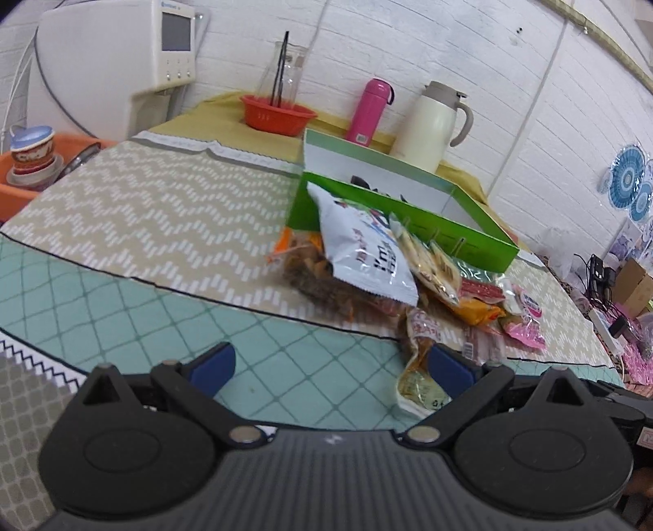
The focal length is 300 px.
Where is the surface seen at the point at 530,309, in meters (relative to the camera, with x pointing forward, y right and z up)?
(0.292, 0.218, -0.042)

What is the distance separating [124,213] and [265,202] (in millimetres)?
160

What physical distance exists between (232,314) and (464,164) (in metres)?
0.857

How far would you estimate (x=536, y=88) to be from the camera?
0.661 m

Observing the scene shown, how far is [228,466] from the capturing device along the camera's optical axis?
0.047 meters

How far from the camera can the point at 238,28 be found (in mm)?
563

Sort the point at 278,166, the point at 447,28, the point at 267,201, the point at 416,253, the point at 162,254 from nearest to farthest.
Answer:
the point at 162,254
the point at 416,253
the point at 267,201
the point at 278,166
the point at 447,28

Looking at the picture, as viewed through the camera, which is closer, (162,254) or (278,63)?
(162,254)

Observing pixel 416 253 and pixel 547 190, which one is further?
pixel 547 190

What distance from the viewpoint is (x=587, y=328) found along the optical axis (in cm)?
41.7

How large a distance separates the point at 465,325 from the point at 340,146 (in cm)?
31.6

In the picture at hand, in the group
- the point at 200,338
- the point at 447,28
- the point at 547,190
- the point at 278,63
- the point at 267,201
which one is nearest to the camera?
the point at 200,338

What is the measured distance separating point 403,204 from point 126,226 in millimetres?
258

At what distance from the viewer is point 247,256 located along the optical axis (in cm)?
25.3

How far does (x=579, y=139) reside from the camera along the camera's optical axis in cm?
74.3

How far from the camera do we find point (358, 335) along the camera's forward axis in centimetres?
22.6

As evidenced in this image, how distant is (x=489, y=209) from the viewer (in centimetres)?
82.3

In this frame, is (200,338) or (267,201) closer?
(200,338)

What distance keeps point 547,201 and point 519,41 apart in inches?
22.80

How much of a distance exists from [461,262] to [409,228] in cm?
6.7

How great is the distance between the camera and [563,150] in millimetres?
777

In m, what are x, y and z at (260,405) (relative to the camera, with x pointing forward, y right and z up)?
(0.156, -0.042, -0.075)

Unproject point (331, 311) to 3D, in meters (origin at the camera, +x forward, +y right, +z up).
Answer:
(0.237, -0.004, -0.031)
